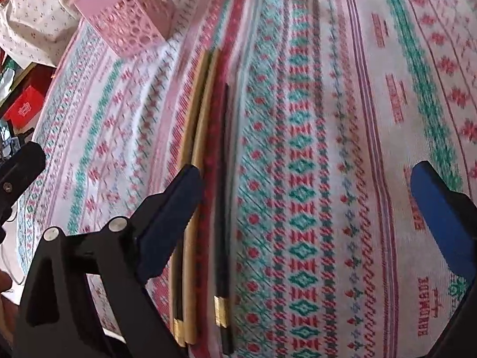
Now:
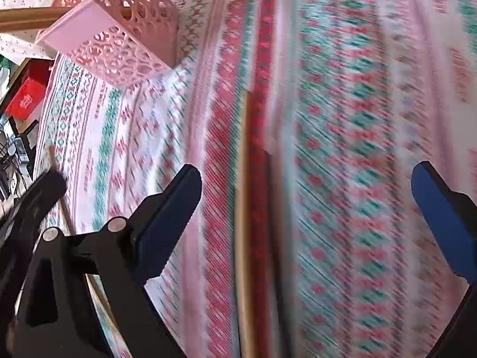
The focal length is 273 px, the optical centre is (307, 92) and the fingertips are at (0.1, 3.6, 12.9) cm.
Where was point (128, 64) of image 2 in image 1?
[133, 33]
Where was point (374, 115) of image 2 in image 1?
[308, 56]
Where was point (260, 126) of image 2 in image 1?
[224, 69]
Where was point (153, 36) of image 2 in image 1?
[155, 15]
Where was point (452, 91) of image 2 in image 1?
[371, 40]
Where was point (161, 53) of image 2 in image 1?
[159, 27]
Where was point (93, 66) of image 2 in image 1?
[106, 33]
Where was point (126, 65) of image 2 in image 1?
[131, 34]
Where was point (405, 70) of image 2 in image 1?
[334, 28]
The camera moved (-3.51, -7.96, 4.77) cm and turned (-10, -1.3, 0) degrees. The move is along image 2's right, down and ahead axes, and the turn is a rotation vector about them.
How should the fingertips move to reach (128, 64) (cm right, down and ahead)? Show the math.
In image 1: (133, 33)
Lens distortion: too large to triangulate
Depth ≈ 17.9 cm
Right of the camera ≈ -13.9 cm
Down from the camera ≈ -2.2 cm
From the fingertips = (right, down, depth) - fingertips = (-13.9, -2.2, 17.9) - (0.1, 3.6, 12.9) = (-14.0, -5.8, 5.0) cm
Would the fingertips close on that exact spot? no
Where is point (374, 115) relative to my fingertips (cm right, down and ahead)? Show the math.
In image 1: (308, 56)
Lens distortion: small
With the camera's turn undone = (308, 56) rotated by (10, 1.3, 0) degrees = (314, 6)
Disparity in y = 6 - 115 = -109 px
Pixels from centre = 6 - 92 = -86 px
Depth = (focal length · move down - pixels from centre · move ahead) / disparity = (273 · (-7.96) - (-86) · 4.77) / (-109) = (-2173.08 - (-410.22)) / (-109) = -1762.86 / (-109) = 16.2 cm
Right of the camera ≈ 4.1 cm
Down from the camera ≈ 1.4 cm
From the fingertips = (right, down, depth) - fingertips = (4.1, 1.4, 16.2) - (0.1, 3.6, 12.9) = (4.0, -2.2, 3.3) cm
Would the fingertips close on that exact spot? no
